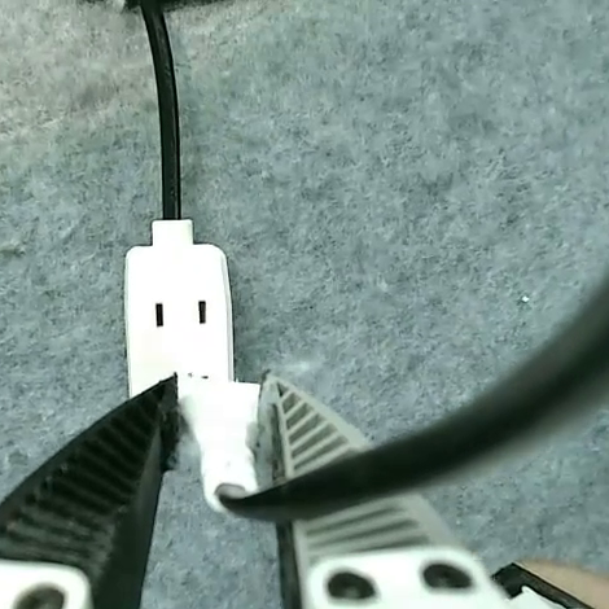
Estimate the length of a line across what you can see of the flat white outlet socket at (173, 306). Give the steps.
Real size ≈ 3.0 cm
Endpoints: (124, 309), (231, 303)
Size in the image = √((231 − 124)² + (309 − 303)²) = 107 px
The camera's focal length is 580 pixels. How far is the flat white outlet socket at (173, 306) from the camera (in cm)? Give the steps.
Depth = focal length × real size ÷ size in the image = 580 × 3.0 ÷ 107 = 16.3 cm
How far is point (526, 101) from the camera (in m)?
0.194
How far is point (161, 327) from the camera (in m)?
0.164
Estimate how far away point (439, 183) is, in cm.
19.3
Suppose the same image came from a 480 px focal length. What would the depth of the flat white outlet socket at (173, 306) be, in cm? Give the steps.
Depth = focal length × real size ÷ size in the image = 480 × 3.0 ÷ 107 = 13.5 cm
